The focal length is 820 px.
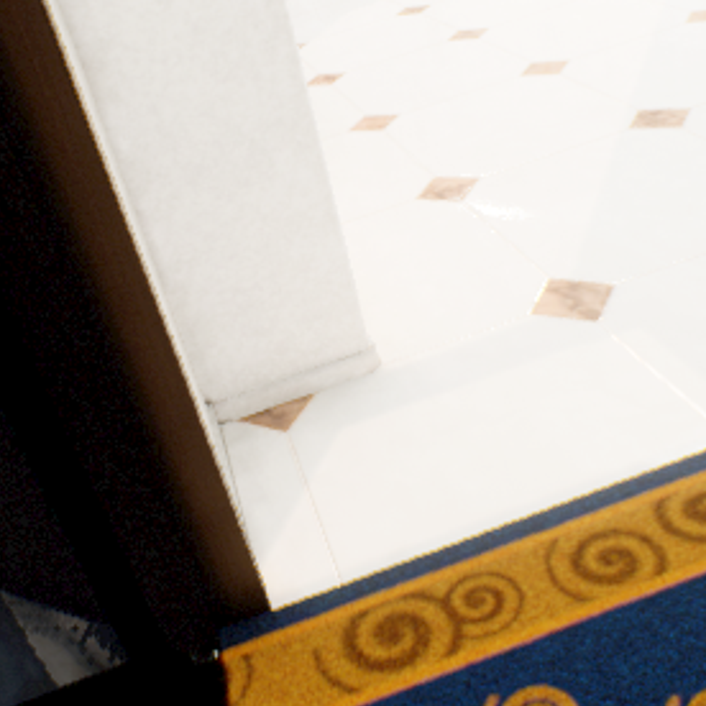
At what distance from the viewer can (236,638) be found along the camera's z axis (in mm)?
1437

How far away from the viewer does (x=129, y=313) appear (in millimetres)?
1095

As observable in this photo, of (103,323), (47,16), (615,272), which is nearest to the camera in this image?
(47,16)

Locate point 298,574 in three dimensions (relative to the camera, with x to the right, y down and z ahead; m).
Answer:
(-0.11, 0.38, 1.53)

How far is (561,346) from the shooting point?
74.3 inches

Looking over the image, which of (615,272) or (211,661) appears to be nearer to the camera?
(211,661)

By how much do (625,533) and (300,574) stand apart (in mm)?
555

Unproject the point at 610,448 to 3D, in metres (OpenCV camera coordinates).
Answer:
(0.47, 0.16, 1.63)

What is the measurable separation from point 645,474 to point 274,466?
71 cm

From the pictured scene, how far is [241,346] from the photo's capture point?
5.95 ft

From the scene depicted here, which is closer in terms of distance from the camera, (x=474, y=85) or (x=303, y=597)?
(x=303, y=597)

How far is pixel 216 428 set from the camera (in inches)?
70.6

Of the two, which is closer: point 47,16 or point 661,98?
point 47,16

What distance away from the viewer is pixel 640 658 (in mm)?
1292

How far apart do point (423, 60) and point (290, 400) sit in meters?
2.39

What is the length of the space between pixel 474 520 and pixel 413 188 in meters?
1.40

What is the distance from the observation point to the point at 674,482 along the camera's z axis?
1527 millimetres

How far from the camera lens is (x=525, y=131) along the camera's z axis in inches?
112

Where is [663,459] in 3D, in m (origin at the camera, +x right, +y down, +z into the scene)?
(0.55, 0.18, 1.58)

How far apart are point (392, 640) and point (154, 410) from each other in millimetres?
536

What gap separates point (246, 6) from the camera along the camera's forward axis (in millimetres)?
1423

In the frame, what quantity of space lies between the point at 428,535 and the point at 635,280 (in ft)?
2.90

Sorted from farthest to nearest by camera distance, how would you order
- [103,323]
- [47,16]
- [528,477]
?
[528,477] > [103,323] > [47,16]
